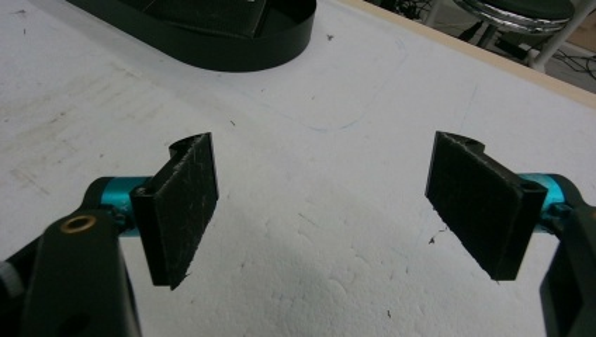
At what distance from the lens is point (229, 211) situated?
0.171 metres

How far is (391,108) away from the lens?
0.804 ft

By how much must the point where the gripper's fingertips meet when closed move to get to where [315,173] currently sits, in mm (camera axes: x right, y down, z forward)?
(3, -3, 83)

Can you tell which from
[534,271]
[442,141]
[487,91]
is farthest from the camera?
[487,91]

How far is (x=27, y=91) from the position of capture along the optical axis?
8.14 inches

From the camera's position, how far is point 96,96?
0.697 feet

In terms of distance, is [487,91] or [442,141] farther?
[487,91]

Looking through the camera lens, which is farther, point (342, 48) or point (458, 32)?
point (458, 32)

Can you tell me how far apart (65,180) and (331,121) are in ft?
0.558

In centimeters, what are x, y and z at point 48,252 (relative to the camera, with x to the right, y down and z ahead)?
(-4.8, 1.6, 5.8)

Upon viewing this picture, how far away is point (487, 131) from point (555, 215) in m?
0.190

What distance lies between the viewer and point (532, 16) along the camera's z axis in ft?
2.500

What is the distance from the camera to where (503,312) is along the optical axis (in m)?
0.156

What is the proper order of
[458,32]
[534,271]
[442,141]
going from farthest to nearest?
[458,32]
[534,271]
[442,141]

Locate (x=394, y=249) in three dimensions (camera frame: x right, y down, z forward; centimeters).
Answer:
(5.4, 4.5, 17.0)

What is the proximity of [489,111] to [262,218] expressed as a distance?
0.717 ft

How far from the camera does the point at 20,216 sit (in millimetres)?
154

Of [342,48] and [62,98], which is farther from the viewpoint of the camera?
[342,48]

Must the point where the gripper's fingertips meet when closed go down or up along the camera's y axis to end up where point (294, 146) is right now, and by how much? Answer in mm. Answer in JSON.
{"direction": "up", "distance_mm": 21}

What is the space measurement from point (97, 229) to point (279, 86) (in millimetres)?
198

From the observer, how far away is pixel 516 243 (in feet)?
0.252

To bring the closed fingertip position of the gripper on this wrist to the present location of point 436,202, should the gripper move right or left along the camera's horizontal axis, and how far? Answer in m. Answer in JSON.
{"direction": "right", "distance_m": 0.041}

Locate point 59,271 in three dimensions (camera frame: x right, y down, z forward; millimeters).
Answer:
(-42, 18, 54)

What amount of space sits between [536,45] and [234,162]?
2.084 metres

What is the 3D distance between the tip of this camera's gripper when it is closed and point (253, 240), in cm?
6.8

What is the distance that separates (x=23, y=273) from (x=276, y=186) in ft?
0.430

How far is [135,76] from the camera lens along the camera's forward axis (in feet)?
0.756
